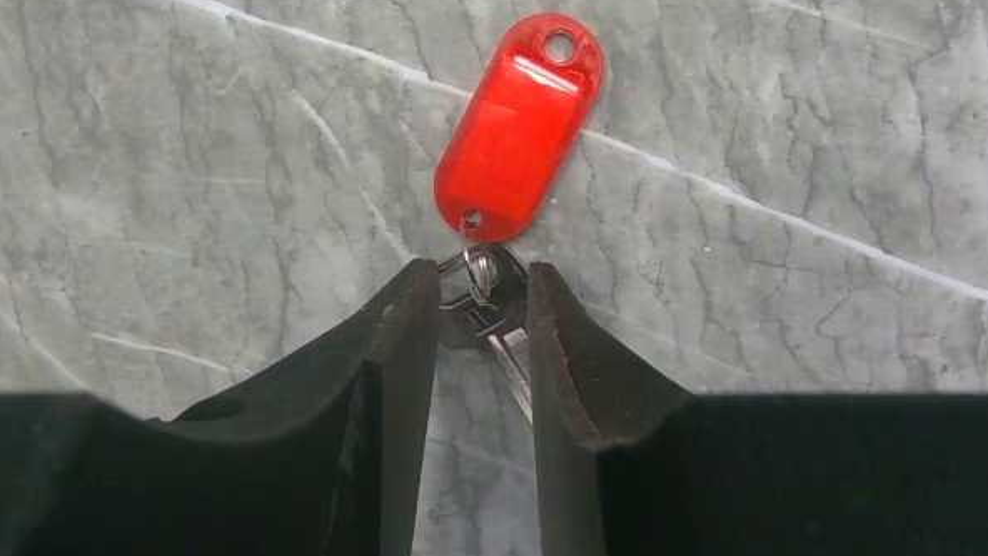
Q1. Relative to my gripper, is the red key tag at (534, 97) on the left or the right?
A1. right

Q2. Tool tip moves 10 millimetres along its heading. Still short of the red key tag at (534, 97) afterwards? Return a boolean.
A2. true

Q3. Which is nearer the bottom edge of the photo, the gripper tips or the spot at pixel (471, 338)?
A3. the spot at pixel (471, 338)

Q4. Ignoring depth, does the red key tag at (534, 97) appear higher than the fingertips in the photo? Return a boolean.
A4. true

